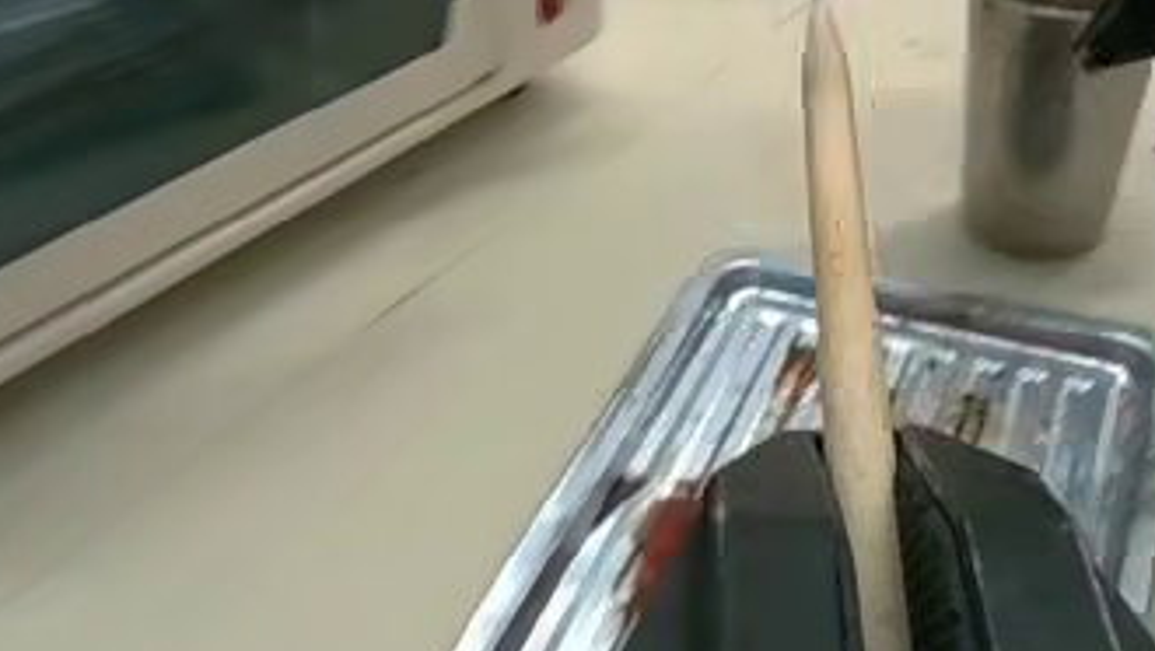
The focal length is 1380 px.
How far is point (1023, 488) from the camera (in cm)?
8.3
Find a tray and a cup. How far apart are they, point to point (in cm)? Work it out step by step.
Tray: pixel (1076, 397), depth ≈ 36.4 cm
Cup: pixel (1044, 124), depth ≈ 39.1 cm
Offset across the image ≈ 7.8 cm
Depth offset = 39.1 - 36.4 = 2.7 cm
Straight-line distance = sqrt(offset across the image^2 + depth offset^2) = sqrt(7.8^2 + 2.7^2) = 8.3 cm
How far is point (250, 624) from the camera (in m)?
0.309
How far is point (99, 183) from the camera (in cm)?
34.9
